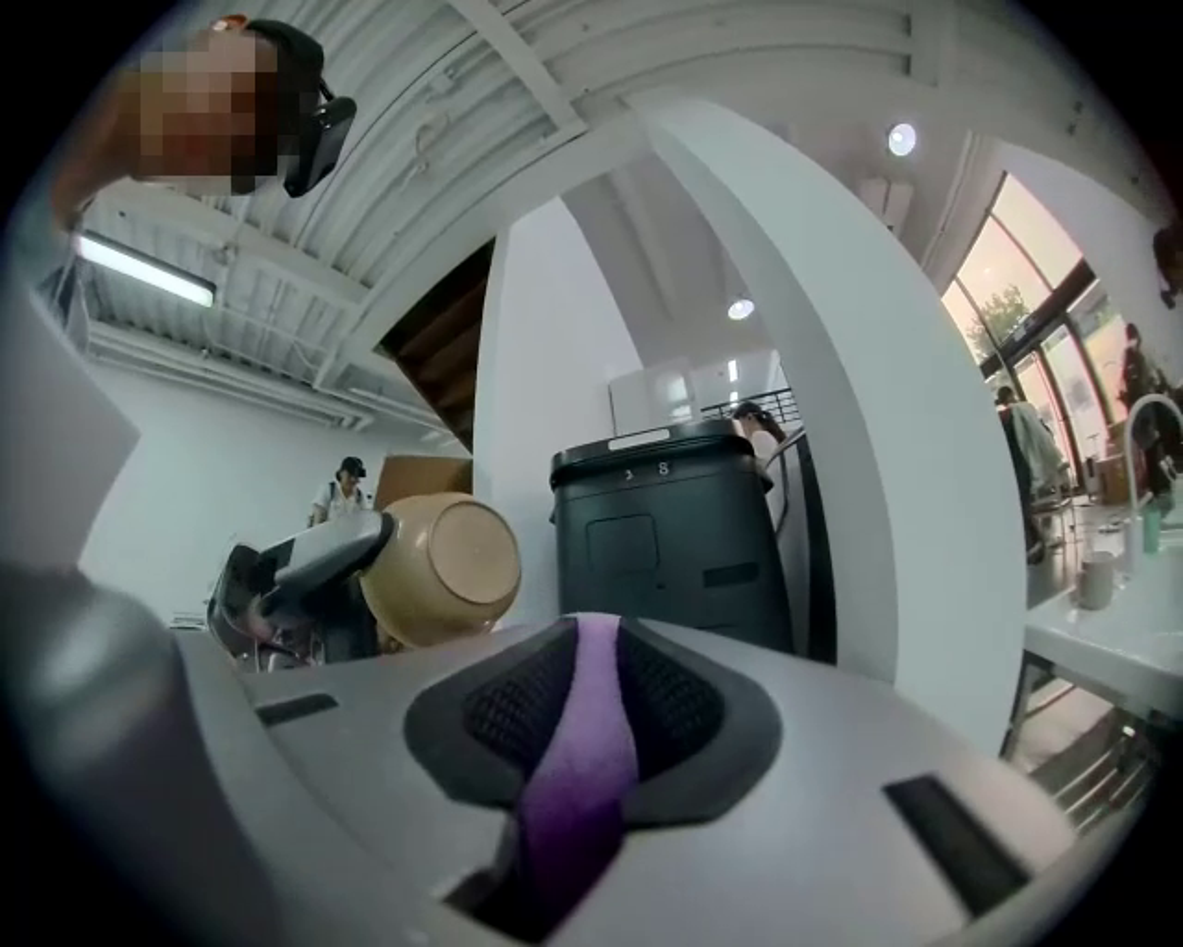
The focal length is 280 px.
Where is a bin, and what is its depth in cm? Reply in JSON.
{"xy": [688, 539], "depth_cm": 55.6}
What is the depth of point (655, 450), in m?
0.577
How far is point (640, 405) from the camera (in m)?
1.692
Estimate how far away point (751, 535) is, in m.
0.535
